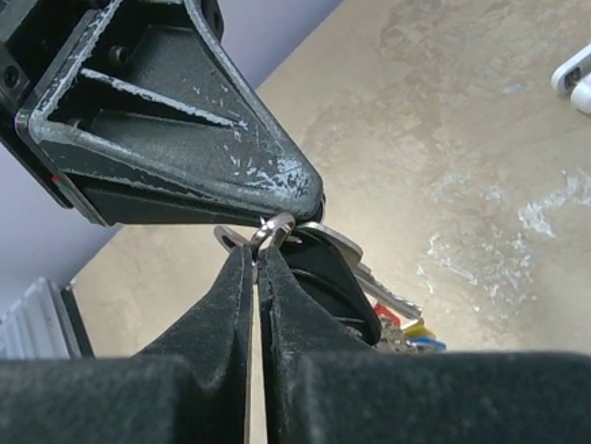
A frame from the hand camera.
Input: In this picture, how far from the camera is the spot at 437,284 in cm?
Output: 43.6
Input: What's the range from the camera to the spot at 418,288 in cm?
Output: 44.2
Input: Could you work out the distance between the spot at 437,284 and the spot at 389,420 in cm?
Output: 41.9
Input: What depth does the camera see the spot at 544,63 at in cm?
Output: 46.6
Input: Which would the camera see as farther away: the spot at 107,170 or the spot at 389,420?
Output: spot at 107,170
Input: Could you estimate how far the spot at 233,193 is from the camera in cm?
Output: 14.2
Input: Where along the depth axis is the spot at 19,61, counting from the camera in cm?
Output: 14.2
